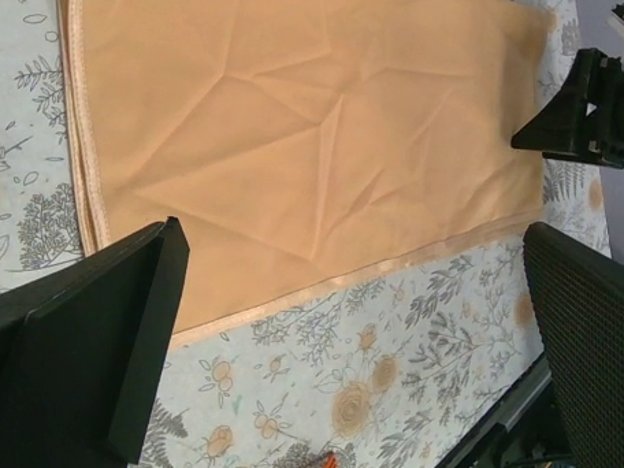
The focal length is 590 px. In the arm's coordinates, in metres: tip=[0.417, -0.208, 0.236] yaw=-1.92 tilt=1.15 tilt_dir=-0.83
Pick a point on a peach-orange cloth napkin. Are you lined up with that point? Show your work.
Peach-orange cloth napkin: pixel (301, 103)
Where the gripper would land if lowered vertically: (53, 211)
Error right in the picture ~ 0.162 m
Error up in the picture ~ 0.074 m
Picture right, in the arm's axes = (cos(yaw), sin(yaw)) = (cos(-1.92), sin(-1.92)) = (-0.342, -0.940)
Picture up, in the arm's axes = (-sin(yaw), cos(yaw)) = (0.940, -0.342)
Move = error right * picture right + error up * picture up = 0.162 * (-0.342, -0.940) + 0.074 * (0.940, -0.342) = (0.014, -0.178) m
Goal = tip + move = (0.417, -0.208) + (0.014, -0.178) = (0.431, -0.386) m
Distance to move = sqrt(0.014**2 + (-0.178)**2) = 0.179 m
Lined up (within 0.02 m)? 0.179 >= 0.02, so no
